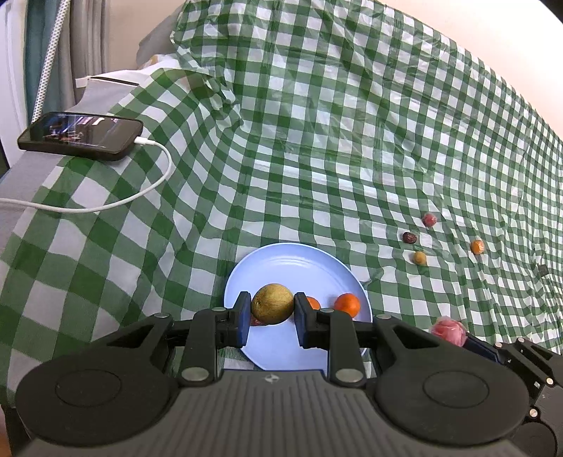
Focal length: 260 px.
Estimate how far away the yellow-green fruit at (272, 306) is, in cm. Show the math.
Real span ≈ 2.3 cm
Endpoints: (272, 283), (272, 324)
Span in pixels = 324 − 283 = 41 px
Depth = focal length × real span / span in pixels = 260 × 2.3 / 41 = 14.6 cm
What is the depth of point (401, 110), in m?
0.552
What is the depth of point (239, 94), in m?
0.536
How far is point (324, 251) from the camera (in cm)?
41.1
